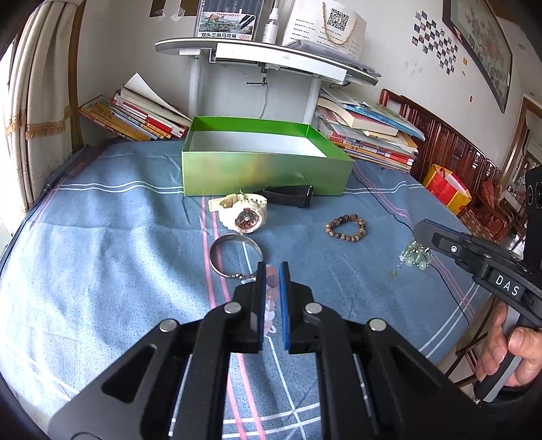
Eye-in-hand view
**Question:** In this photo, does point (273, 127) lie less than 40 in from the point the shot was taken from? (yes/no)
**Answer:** yes

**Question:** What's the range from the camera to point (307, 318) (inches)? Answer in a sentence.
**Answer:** The z-distance from the camera to point (307, 318) is 2.9 in.

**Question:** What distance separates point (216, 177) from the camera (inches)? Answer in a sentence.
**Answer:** From where the picture was taken, point (216, 177) is about 11.1 in away.

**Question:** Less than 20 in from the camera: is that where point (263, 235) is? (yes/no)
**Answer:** yes

